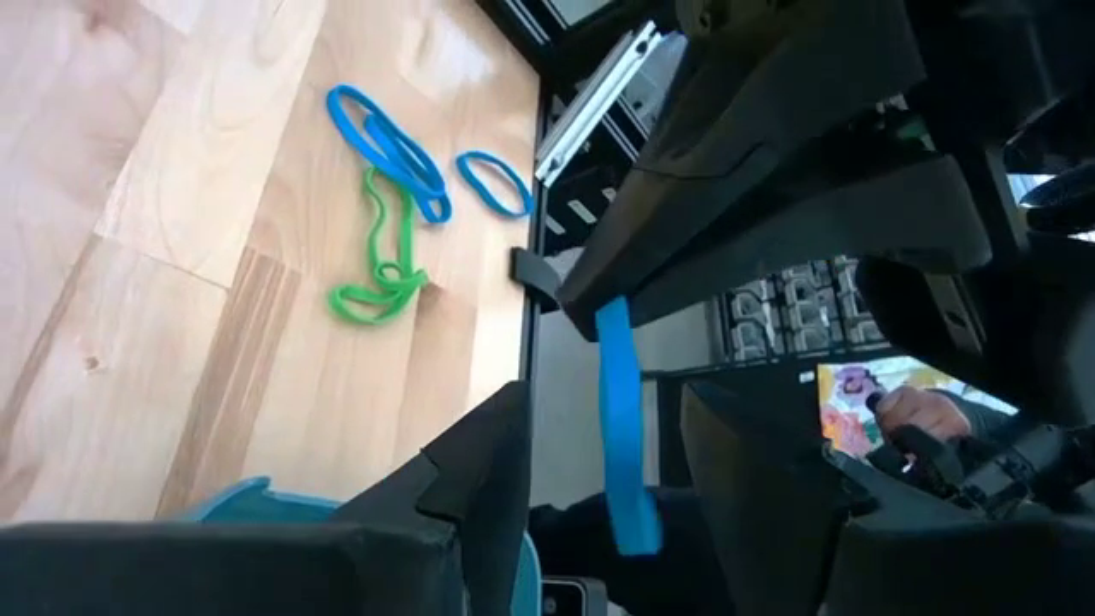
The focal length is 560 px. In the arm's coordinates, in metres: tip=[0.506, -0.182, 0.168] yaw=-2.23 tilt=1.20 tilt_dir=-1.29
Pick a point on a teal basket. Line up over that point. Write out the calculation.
Teal basket: at (226, 507)
Where the gripper would land: (183, 496)
Gap right in the picture ≈ -0.010 m (measured in the arm's xy plane; from this camera angle, the point appears right of the landing spot)
Gap up in the picture ≈ -0.010 m
Picture right, in the arm's axes = (cos(yaw), sin(yaw)) = (cos(-2.23), sin(-2.23)) = (-0.612, -0.790)
Picture up, in the arm's axes = (-sin(yaw), cos(yaw)) = (0.790, -0.612)
Move = gap right × picture right + gap up × picture up = -0.010 × (-0.612, -0.790) + (-0.010) × (0.790, -0.612) = (-0.002, 0.014) m
Target = tip + move = (0.506, -0.182) + (-0.002, 0.014) = (0.504, -0.168) m
Length of the move = √((-0.002)² + 0.014²) = 0.014 m
Lined up to begin with (within 0.02 m)? 0.014 < 0.02, so yes
